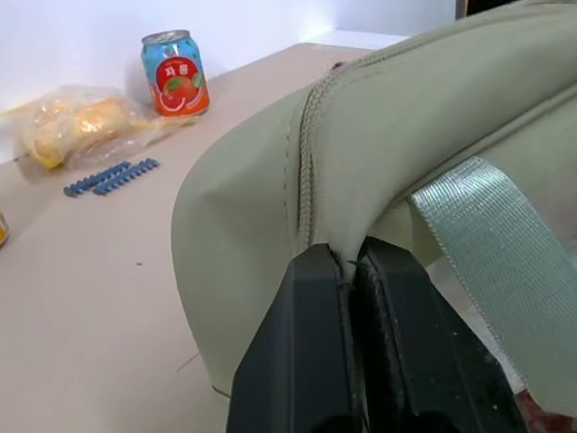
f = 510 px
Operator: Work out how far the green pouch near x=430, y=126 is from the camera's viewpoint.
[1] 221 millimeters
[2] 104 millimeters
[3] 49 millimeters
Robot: [2]
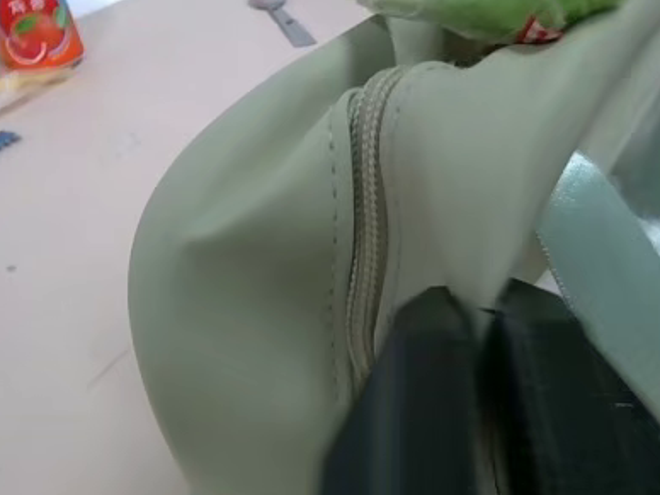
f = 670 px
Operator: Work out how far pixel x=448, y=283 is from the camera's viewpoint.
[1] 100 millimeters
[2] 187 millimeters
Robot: [1]
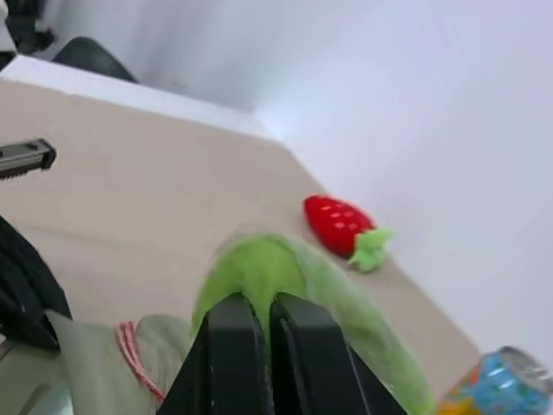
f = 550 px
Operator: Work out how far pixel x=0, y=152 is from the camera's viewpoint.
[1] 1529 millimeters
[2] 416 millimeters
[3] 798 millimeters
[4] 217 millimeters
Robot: [4]
